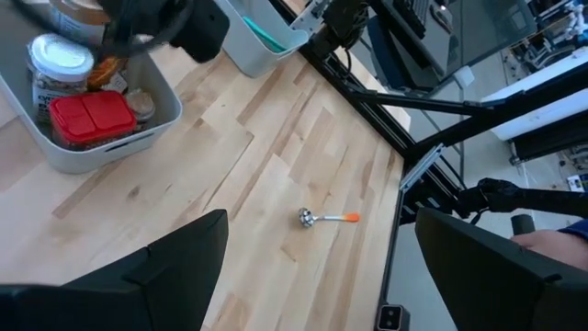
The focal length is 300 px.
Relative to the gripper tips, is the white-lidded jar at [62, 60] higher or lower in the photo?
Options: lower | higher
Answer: higher
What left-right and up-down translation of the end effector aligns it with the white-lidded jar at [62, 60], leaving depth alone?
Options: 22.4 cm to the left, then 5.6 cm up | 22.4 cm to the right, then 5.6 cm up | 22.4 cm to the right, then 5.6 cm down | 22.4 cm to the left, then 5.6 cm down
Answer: 22.4 cm to the left, then 5.6 cm up
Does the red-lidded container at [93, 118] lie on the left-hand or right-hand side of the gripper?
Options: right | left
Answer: left
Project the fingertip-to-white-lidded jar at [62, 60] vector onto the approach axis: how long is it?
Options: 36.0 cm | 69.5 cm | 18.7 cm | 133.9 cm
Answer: 18.7 cm
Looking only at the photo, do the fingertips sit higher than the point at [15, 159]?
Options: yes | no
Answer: no
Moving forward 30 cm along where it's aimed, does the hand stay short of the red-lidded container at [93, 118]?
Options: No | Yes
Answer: No
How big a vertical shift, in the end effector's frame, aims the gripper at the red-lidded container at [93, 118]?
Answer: 0.3 cm up
